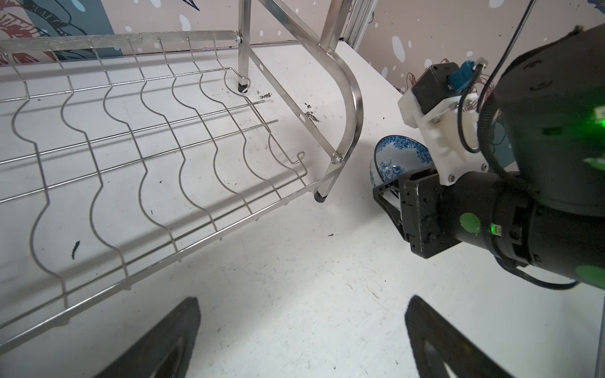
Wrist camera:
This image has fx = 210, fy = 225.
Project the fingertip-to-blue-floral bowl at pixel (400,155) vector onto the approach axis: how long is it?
roughly 25.0 cm
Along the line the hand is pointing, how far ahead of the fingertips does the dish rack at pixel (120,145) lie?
roughly 19.4 cm
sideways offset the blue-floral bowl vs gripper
15.7 cm right
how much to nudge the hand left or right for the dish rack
21.8 cm left
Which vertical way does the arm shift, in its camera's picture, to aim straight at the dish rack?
up
